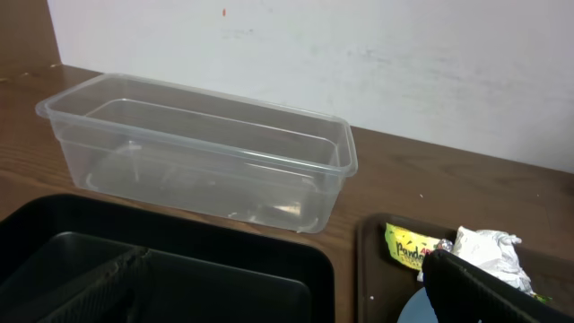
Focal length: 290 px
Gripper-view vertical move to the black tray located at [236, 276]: down
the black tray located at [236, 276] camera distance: 27 cm
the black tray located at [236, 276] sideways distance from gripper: 5 cm left
